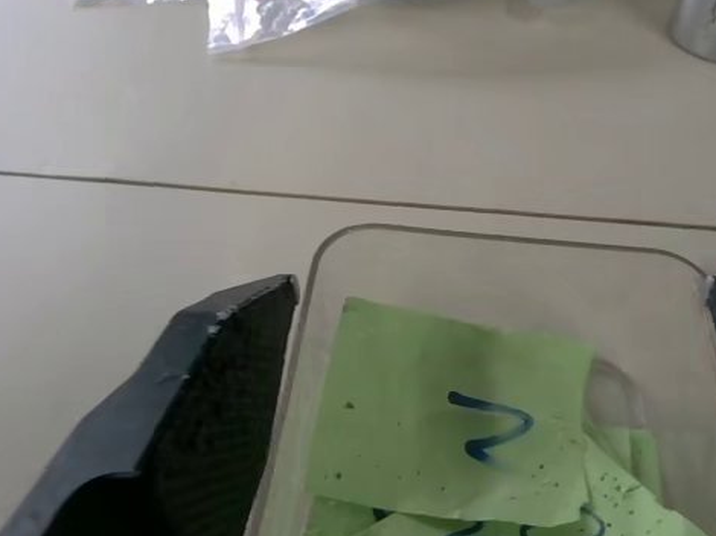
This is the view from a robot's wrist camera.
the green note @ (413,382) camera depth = 15.2 centimeters
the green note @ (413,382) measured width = 6.7 centimeters
